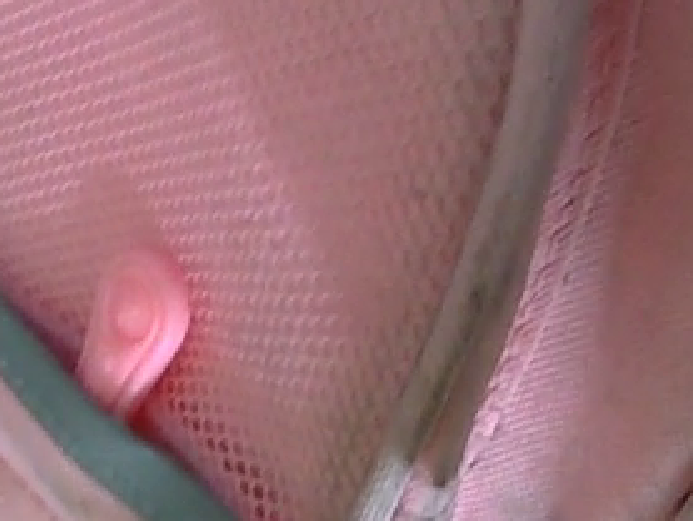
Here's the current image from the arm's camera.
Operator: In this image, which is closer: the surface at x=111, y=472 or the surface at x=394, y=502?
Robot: The surface at x=394, y=502
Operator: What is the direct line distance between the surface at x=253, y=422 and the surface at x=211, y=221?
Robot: ~2.2 centimetres
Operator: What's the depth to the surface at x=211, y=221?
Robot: ~10.6 centimetres
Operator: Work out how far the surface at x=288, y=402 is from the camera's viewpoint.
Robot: ~10.3 centimetres
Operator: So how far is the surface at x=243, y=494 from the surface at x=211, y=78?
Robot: ~4.6 centimetres
